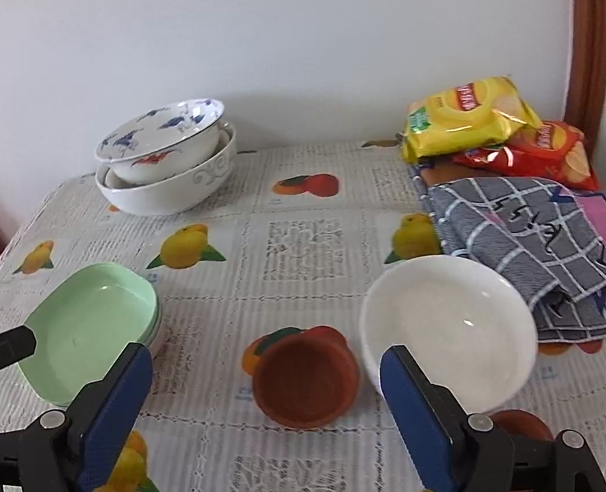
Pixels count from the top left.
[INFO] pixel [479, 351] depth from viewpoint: 8.9 inches
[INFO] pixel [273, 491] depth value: 7.6 inches
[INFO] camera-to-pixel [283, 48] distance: 18.0 inches
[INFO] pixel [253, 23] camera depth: 17.1 inches
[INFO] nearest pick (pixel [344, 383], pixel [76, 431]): Pixel [76, 431]
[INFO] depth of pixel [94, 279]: 12.5 inches
